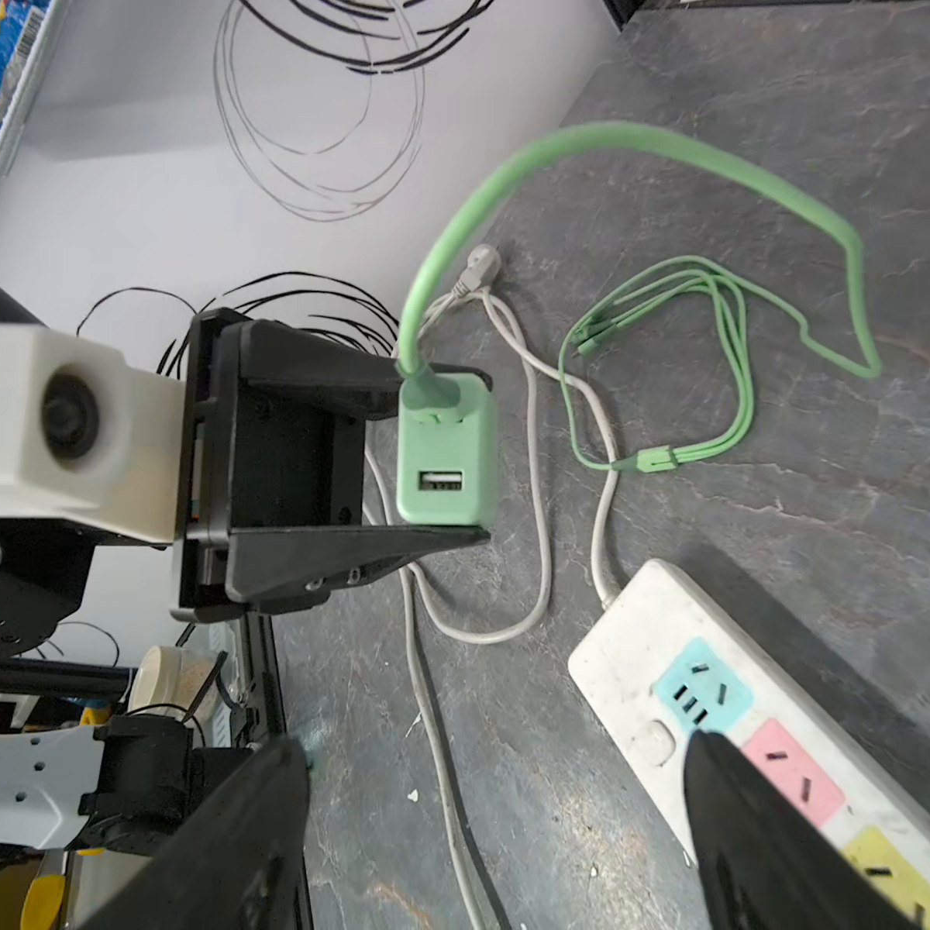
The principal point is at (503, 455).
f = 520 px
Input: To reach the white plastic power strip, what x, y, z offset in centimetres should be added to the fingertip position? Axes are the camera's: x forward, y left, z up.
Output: 15.5, -8.7, -4.5
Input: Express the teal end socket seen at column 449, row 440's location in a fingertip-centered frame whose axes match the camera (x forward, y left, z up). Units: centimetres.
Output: 5.0, 1.1, 5.6
